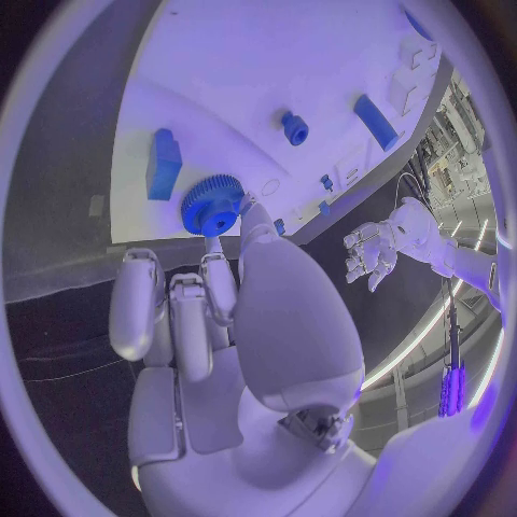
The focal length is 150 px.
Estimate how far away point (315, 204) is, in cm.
27.2
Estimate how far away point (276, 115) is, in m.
0.068
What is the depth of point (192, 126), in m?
0.064
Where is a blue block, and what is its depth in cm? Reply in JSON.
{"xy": [165, 164], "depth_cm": 5.0}
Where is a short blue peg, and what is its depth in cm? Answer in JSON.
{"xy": [292, 128], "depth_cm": 6.6}
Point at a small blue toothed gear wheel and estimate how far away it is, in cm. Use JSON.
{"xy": [212, 206], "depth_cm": 10.9}
